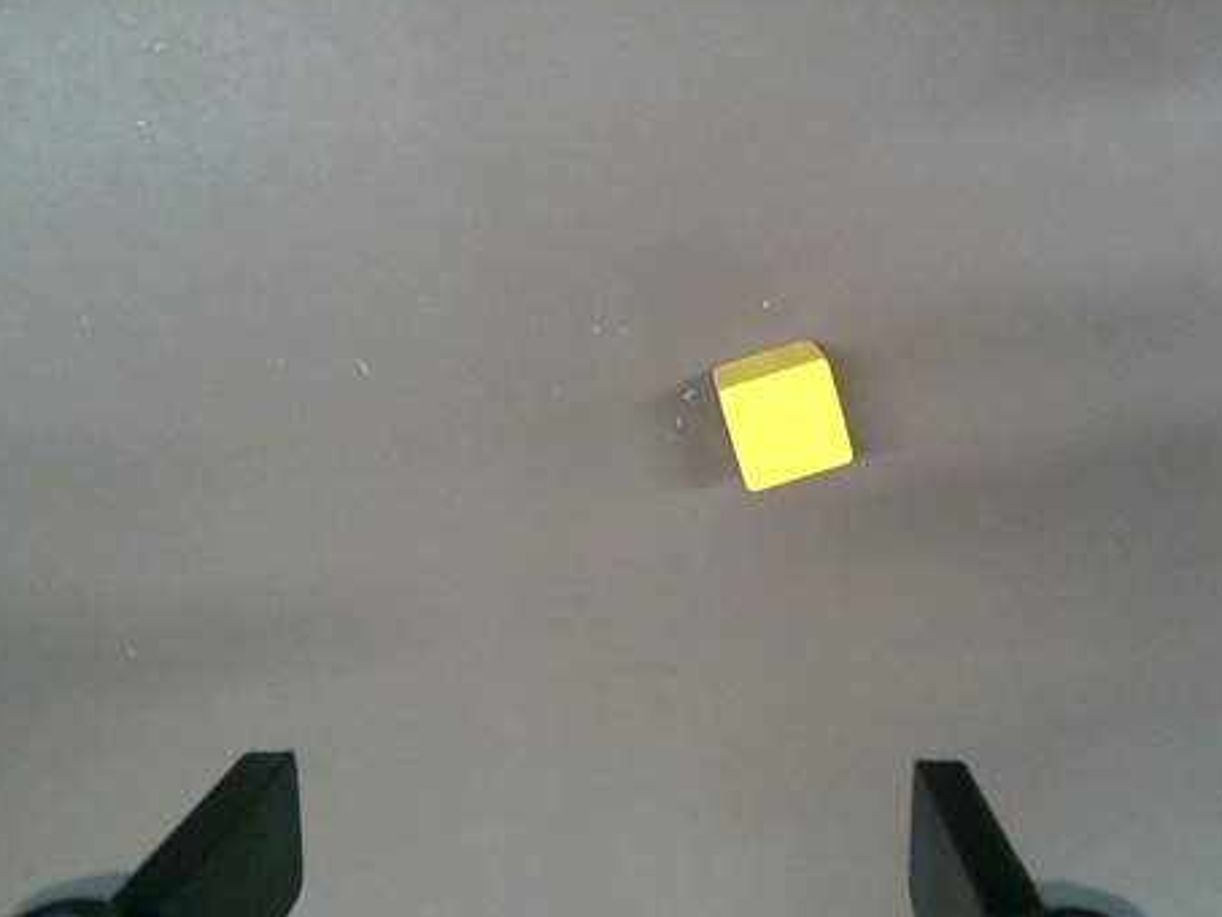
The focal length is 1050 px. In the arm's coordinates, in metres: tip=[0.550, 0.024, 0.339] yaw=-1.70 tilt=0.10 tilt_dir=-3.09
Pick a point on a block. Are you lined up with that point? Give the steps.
Block: at (783, 419)
Spot straight below the gripper: (640, 381)
Error right in the image ~ 0.063 m
Error up in the image ~ -0.009 m
Image right, in the arm's axes = (cos(yaw), sin(yaw)) = (cos(-1.70), sin(-1.70)) = (-0.129, -0.992)
Image up, in the arm's axes = (-sin(yaw), cos(yaw)) = (0.992, -0.129)
Move = error right * image right + error up * image up = 0.063 * (-0.129, -0.992) + (-0.009) * (0.992, -0.129) = (-0.017, -0.061) m
Target = tip + move = (0.550, 0.024) + (-0.017, -0.061) = (0.533, -0.037) m
Distance to move = sqrt((-0.017)**2 + (-0.061)**2) = 0.063 m
Lined up (within 0.02 m)? 0.063 >= 0.02, so no
